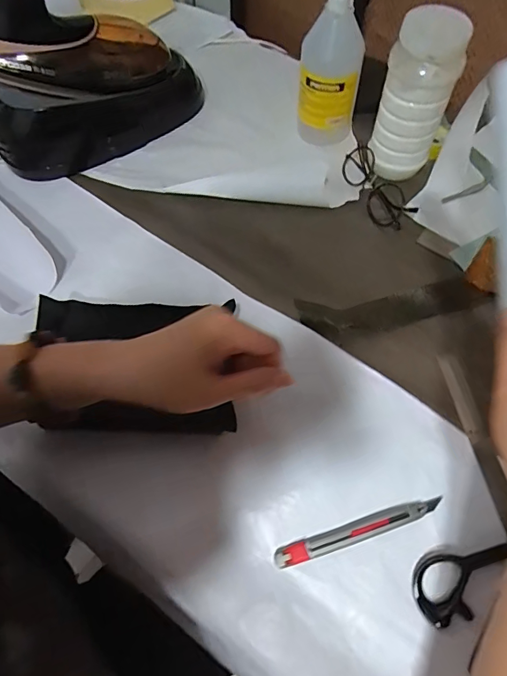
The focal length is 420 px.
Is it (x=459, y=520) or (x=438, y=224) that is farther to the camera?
(x=438, y=224)

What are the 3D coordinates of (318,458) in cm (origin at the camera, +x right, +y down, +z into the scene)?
(6.2, 11.6, 40.8)

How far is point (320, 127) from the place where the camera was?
1.949ft

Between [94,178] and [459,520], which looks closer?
[459,520]

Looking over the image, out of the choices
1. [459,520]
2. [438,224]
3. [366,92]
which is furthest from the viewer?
[366,92]

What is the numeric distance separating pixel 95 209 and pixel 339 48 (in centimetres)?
36.7

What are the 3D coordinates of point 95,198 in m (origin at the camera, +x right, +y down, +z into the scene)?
(-0.215, -0.189, 0.578)

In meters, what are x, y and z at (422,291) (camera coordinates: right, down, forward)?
(0.194, -0.053, 0.489)

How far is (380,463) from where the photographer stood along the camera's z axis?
0.406 meters

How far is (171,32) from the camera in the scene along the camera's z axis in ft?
2.495

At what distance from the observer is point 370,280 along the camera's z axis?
0.531 meters

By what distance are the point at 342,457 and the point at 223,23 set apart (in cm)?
77.6

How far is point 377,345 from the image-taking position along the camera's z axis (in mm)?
461

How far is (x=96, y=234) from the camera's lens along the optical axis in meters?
0.544

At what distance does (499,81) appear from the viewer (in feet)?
0.897

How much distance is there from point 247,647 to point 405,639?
0.129 meters

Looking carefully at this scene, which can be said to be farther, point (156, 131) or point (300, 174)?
point (156, 131)

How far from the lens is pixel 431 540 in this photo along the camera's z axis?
0.375 metres

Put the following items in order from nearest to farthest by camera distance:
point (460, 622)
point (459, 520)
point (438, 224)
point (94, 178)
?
point (460, 622) → point (459, 520) → point (438, 224) → point (94, 178)

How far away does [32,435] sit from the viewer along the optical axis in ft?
1.396

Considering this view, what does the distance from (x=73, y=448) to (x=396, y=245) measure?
1.452ft

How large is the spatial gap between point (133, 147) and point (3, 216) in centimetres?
20.4

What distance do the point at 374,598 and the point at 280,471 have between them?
0.418 ft
